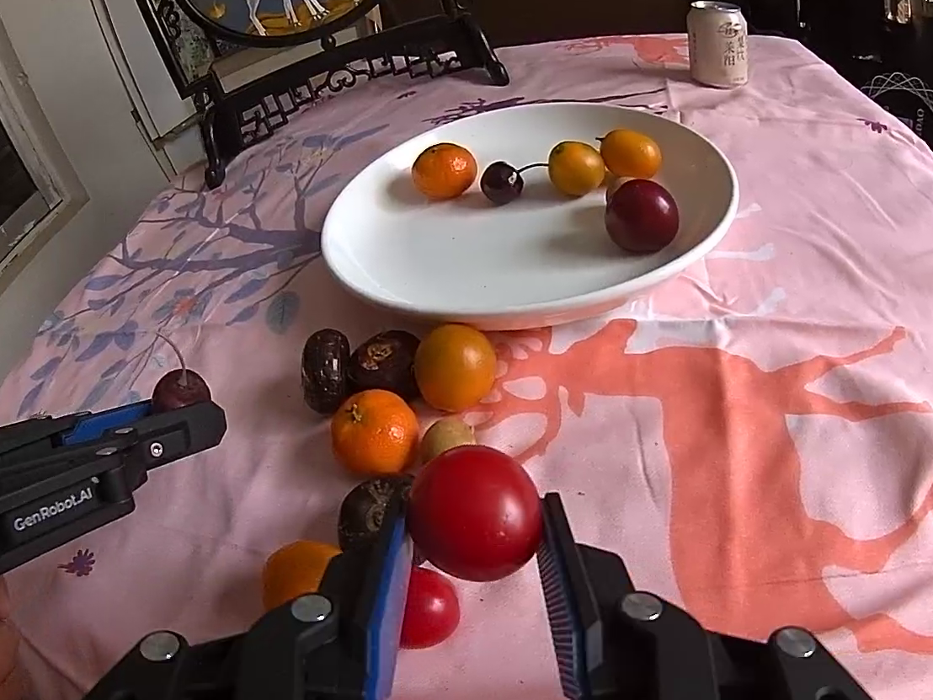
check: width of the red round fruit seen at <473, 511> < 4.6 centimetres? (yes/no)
yes
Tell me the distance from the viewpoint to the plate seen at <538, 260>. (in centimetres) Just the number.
28.6
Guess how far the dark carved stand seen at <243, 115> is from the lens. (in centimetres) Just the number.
57.4
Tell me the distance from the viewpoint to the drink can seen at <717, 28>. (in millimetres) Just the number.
386
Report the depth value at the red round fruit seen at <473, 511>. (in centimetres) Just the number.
10.5
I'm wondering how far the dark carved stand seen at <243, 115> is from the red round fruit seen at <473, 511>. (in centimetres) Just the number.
67.7
